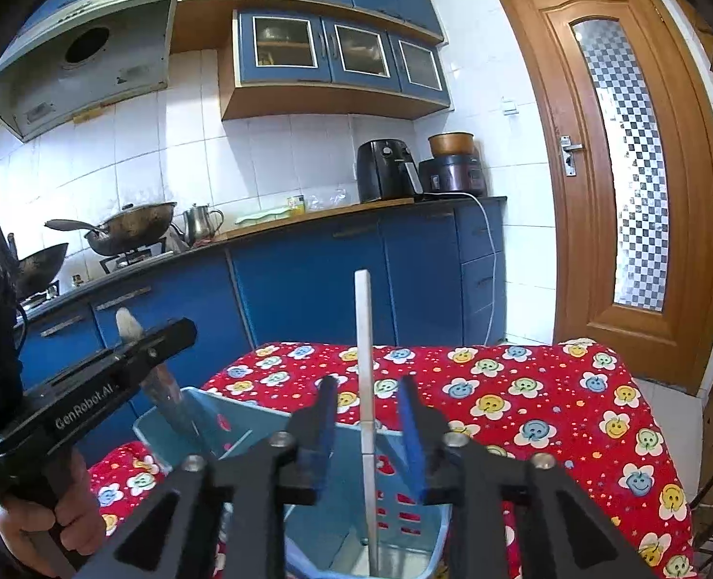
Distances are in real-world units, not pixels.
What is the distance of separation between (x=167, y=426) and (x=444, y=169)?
136.9 centimetres

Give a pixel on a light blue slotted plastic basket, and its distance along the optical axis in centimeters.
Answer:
(252, 424), 16.4 centimeters

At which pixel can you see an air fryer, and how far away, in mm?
(384, 167), 1121 mm

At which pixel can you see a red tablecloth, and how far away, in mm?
(533, 398), 249 mm

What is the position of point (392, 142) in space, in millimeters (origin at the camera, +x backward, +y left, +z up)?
(-1132, -148, 619)

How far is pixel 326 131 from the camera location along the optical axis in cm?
129.5

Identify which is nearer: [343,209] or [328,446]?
[328,446]

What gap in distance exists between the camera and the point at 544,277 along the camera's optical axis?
1.214 m

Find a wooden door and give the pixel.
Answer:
(630, 191)

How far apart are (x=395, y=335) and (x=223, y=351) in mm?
575

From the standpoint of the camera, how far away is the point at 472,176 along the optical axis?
1227mm

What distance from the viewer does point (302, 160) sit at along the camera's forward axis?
125.4 cm

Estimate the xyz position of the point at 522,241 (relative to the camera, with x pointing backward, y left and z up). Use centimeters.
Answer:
(-126.7, -80.4, 24.7)

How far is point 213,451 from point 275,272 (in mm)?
586

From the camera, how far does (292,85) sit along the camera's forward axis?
34.62 inches

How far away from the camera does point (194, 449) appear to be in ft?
0.585

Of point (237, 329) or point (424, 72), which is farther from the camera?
point (424, 72)

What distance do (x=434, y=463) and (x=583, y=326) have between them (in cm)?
142.5

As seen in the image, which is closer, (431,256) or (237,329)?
(237,329)

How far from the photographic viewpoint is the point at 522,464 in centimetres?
6.4

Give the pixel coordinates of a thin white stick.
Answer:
[364,360]

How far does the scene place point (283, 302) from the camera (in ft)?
2.513
